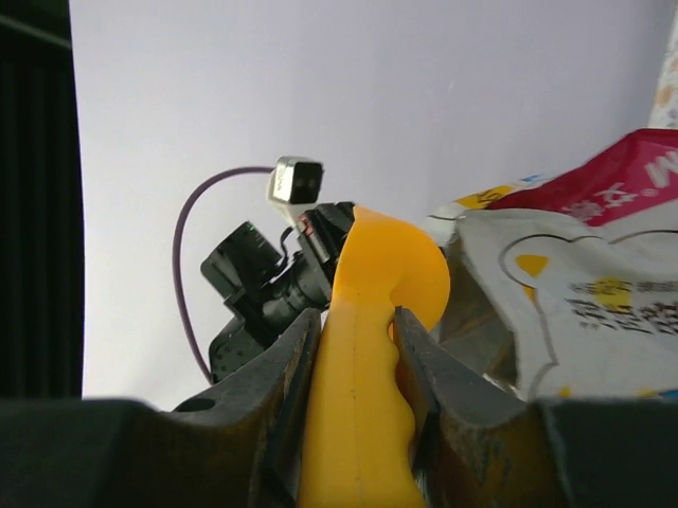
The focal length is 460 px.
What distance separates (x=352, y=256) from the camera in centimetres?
17.6

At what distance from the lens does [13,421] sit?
0.034 meters

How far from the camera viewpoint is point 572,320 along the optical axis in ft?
0.829

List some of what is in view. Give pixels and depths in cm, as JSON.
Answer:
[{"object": "scoop handle", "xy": [362, 402], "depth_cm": 9.3}]

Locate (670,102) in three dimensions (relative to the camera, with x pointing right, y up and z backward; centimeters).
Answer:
(42.7, 19.6, -56.8)

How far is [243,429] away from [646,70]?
2.793 feet

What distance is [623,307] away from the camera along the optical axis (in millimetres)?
260

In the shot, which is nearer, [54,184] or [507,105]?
[507,105]

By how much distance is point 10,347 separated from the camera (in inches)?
74.53

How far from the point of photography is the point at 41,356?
6.586 feet

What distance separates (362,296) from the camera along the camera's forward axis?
15.7 centimetres

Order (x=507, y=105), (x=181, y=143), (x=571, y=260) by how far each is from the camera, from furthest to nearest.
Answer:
1. (x=181, y=143)
2. (x=507, y=105)
3. (x=571, y=260)

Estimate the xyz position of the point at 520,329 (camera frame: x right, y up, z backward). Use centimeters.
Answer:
(10.0, -4.2, -24.7)

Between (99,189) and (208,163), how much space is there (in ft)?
0.715

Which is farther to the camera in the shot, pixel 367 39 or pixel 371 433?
pixel 367 39

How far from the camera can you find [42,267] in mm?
1965

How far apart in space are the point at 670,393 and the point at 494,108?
0.589m

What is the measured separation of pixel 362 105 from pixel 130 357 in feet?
2.168
